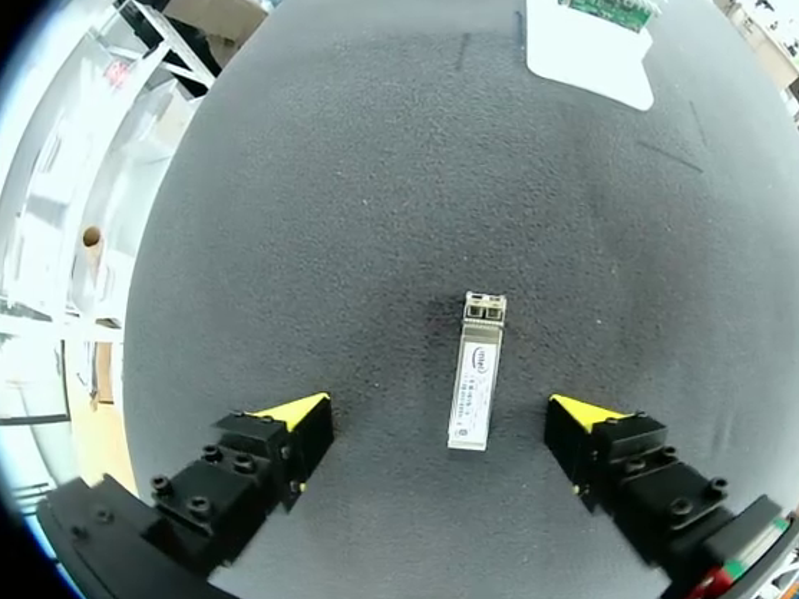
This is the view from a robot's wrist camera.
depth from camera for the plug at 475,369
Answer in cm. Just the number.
10.0

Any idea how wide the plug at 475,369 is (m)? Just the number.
0.014

